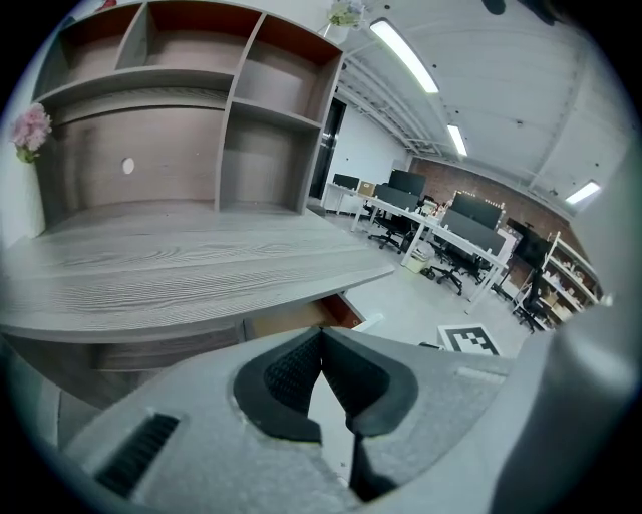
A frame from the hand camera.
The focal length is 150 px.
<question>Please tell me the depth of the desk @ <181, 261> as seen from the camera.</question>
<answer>The desk @ <181, 261> sits about 15.9 cm away.</answer>
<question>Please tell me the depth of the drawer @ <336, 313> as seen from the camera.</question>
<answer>The drawer @ <336, 313> sits about 30.9 cm away.</answer>
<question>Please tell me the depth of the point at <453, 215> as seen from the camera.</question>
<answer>The point at <453, 215> sits about 150.7 cm away.</answer>
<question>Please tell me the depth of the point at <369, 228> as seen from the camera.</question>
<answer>The point at <369, 228> sits about 327.0 cm away.</answer>
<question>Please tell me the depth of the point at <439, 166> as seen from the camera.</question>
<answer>The point at <439, 166> sits about 370.6 cm away.</answer>
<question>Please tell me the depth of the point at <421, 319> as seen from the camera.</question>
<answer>The point at <421, 319> sits about 121.1 cm away.</answer>
